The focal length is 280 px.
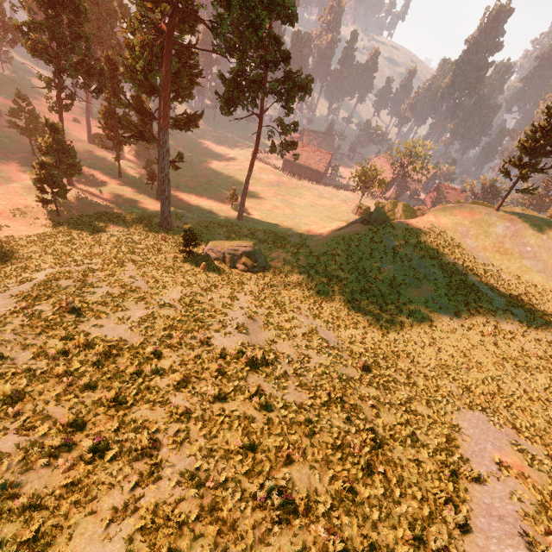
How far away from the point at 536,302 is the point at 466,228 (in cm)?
1171

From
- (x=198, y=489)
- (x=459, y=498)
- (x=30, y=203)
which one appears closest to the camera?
(x=198, y=489)

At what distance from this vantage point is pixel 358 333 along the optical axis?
2020 cm

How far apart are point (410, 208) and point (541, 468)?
31.1 m

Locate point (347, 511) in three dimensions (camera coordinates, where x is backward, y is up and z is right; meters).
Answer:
(-7.68, -6.54, 1.98)

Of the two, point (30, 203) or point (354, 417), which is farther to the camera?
point (30, 203)

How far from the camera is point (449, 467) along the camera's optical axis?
10.4m

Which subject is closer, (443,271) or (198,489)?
(198,489)

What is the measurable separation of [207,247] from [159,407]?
19775 millimetres

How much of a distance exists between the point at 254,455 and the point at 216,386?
3031 millimetres

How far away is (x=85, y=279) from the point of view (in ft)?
57.2

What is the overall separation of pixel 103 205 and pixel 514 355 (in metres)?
43.7

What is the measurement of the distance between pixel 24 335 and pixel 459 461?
18451 millimetres

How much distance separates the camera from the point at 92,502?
6.55m

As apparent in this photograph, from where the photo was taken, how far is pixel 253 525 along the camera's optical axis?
21.8ft

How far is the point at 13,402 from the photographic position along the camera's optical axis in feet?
27.7

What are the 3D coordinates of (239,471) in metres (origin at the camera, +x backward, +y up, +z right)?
(-7.79, -5.51, -1.03)

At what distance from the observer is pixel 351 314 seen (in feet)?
73.9

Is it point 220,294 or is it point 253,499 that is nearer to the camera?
point 253,499

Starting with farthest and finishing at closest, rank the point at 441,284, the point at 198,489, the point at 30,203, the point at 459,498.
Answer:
the point at 30,203
the point at 441,284
the point at 459,498
the point at 198,489

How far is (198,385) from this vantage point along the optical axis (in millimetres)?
10555

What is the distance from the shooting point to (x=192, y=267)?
2470cm

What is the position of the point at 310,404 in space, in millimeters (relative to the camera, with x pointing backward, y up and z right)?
(-11203, -5234, 1383)
